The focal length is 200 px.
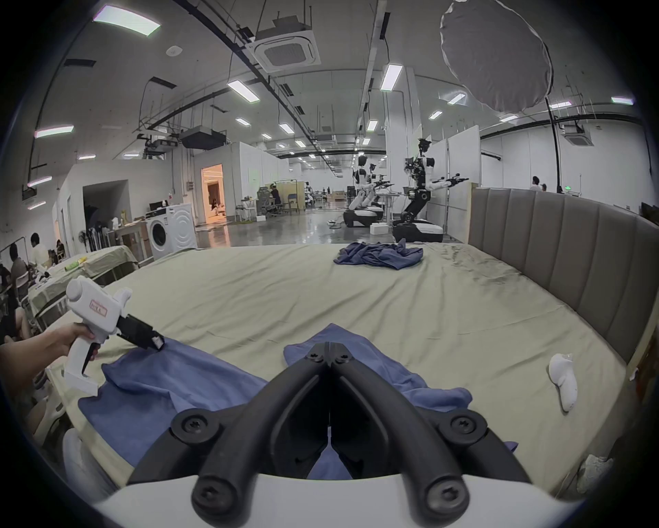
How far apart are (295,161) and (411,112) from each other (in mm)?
4423

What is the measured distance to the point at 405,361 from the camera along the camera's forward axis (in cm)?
29.1

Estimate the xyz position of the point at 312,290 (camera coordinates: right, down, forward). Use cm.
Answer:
(-4.9, 7.5, 55.3)

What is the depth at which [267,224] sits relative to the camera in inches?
200.45

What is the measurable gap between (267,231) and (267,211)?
257.1 cm

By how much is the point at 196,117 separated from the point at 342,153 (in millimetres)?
5430

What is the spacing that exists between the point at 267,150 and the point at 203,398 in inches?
320.43

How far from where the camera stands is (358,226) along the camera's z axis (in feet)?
13.715

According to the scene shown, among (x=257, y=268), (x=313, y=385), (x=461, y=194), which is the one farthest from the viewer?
(x=461, y=194)

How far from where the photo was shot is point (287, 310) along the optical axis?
1.502ft

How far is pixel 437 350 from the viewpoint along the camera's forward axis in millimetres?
304

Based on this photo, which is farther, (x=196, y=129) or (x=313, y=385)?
(x=196, y=129)

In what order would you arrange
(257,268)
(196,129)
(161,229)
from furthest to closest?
(196,129) → (161,229) → (257,268)

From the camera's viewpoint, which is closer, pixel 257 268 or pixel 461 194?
pixel 257 268

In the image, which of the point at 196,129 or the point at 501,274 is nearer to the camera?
the point at 501,274

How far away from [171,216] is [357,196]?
351.9 cm

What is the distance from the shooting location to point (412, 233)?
2359mm

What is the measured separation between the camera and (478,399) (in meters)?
0.188

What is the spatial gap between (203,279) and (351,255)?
1.938ft

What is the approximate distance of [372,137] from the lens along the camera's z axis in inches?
237.20

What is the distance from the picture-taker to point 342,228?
415.7 cm

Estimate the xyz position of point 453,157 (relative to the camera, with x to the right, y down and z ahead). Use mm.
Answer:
(2061, -1771, 2497)

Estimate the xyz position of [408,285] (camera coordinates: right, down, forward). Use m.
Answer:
(0.238, 0.064, 0.557)
